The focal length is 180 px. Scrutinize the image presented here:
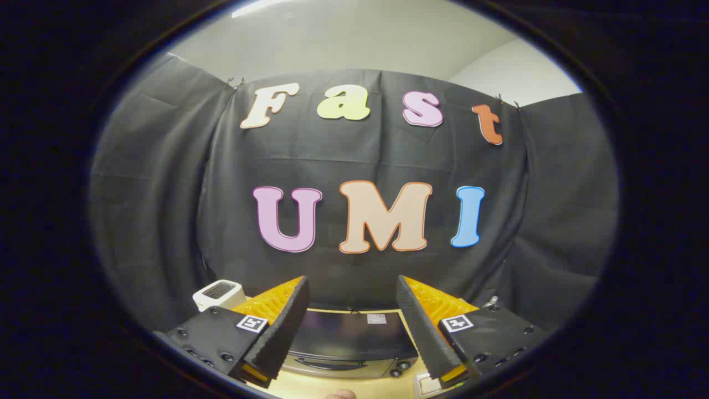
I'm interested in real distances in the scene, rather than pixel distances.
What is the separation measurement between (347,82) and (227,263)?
1118 millimetres

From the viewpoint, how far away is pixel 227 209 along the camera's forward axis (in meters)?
0.646

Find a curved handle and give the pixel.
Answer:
[331,366]

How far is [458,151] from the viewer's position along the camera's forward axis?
26.66 inches

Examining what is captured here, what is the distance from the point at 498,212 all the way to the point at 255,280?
120.4 cm

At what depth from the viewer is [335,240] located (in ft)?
2.193

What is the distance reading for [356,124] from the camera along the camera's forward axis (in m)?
0.655

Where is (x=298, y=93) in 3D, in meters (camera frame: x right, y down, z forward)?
(-0.270, -0.587, 0.640)

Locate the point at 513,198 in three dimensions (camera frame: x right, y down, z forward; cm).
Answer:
(80.9, -5.2, 68.7)

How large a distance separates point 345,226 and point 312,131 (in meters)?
0.450

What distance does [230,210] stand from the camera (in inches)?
25.48

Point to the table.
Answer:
[310,385]

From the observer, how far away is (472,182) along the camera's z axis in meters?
0.685

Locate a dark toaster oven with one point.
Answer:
(350, 338)

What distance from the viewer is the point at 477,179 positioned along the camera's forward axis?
68.6cm

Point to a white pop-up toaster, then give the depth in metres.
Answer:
(219, 294), 0.415 metres

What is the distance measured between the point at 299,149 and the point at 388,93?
0.486 m

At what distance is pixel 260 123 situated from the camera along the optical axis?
25.16 inches
